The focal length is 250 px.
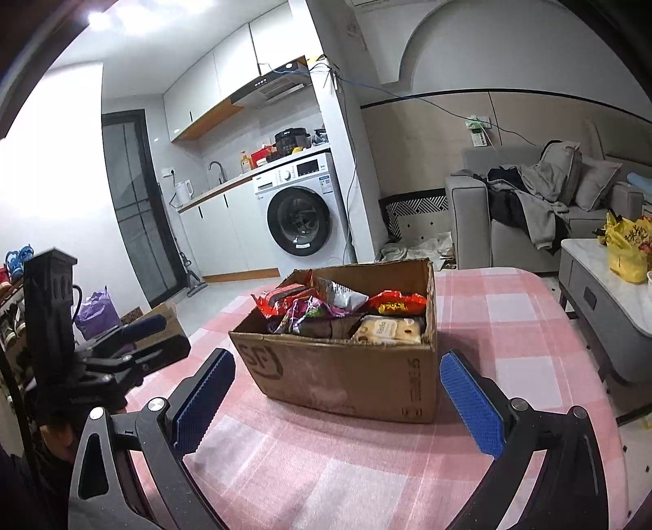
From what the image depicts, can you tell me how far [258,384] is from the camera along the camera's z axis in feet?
1.110

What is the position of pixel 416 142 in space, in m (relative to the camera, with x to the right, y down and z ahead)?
(0.783, -1.377, 2.119)

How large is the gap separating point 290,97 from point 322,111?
3.674 ft

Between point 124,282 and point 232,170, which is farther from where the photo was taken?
point 232,170

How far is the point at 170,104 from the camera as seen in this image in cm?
218.6

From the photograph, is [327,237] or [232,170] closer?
[327,237]

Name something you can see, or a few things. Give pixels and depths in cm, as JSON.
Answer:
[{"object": "red packet", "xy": [397, 304], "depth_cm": 32.3}, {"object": "pale biscuit pack", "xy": [387, 329], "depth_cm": 28.0}]

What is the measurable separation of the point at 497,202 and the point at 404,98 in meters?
1.527

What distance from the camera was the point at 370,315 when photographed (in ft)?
1.060

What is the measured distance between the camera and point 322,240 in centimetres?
209.6

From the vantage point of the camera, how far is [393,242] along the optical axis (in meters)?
2.570

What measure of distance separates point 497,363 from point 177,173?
3797mm

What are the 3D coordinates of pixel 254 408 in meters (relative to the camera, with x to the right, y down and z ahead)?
(-0.128, 0.195, 0.334)

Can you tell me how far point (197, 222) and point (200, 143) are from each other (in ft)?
4.493

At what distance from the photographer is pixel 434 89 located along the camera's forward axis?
1791mm

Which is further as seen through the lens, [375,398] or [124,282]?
[124,282]

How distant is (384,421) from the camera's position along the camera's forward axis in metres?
0.270

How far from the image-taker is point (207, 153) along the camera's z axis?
116.31 inches
